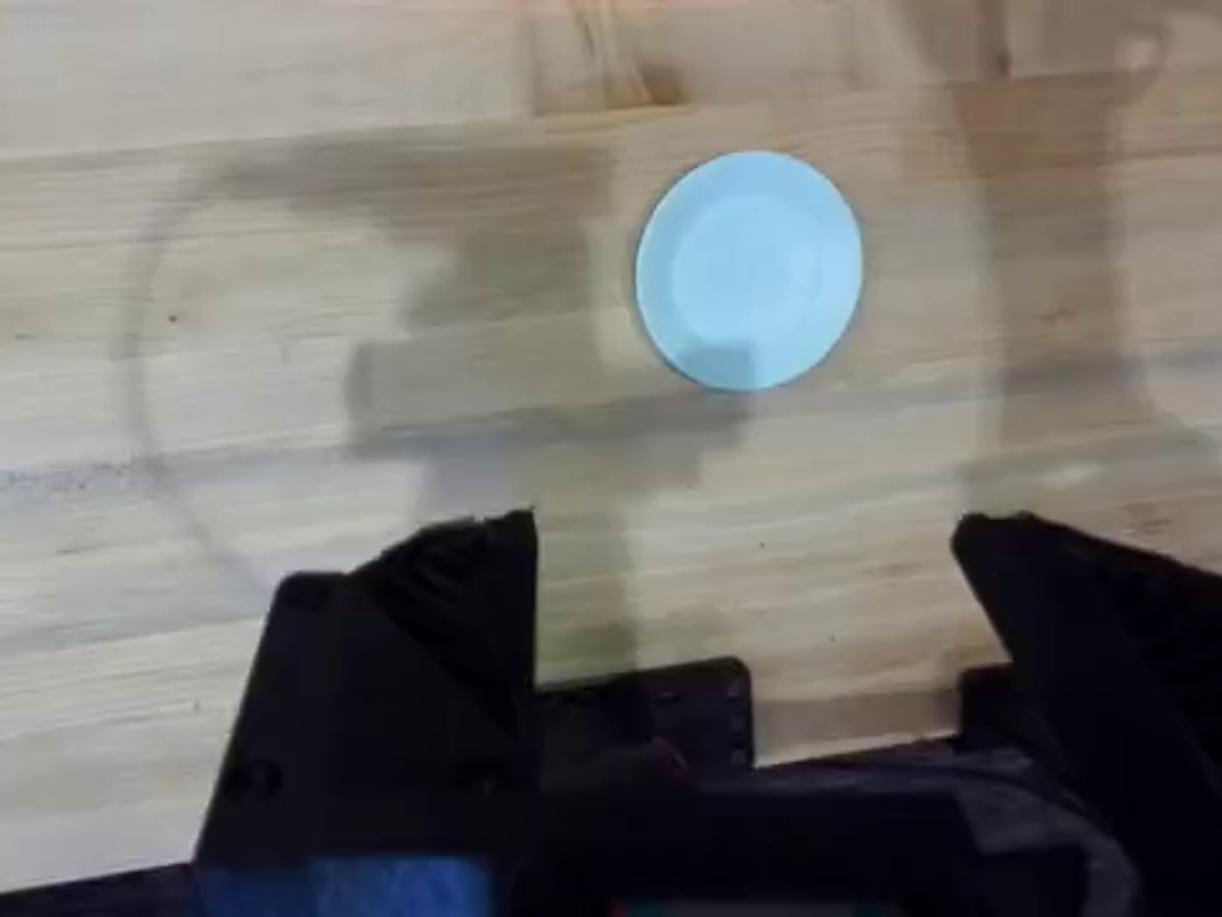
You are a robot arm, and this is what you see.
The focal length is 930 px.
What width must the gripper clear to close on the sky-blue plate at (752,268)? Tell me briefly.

About 11.6 cm.

